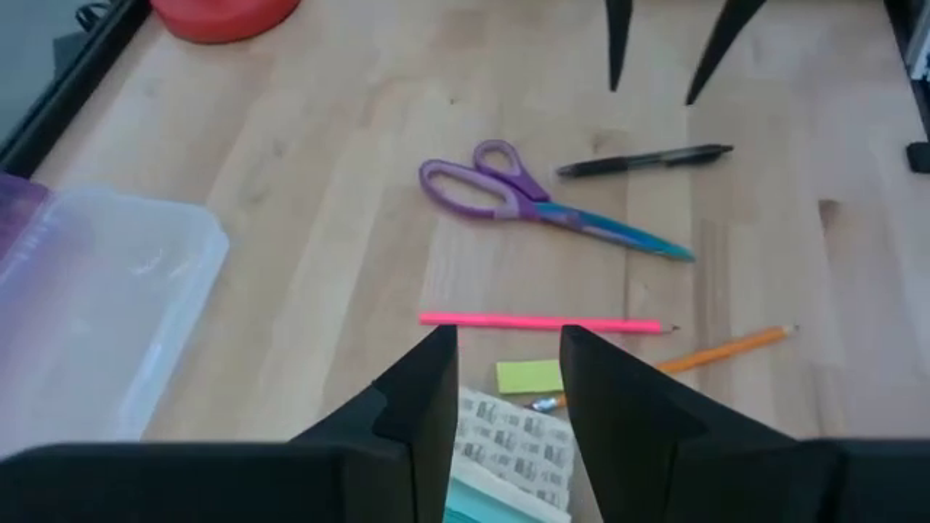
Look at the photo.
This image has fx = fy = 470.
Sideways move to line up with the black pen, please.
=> Right 17.0 cm.
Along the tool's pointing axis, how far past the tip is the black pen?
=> About 27.9 cm.
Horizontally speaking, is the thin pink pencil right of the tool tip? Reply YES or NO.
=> YES.
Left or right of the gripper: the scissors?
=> Right.
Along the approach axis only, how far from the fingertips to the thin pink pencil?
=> About 18.0 cm.
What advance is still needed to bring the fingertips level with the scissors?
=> About 24.7 cm.
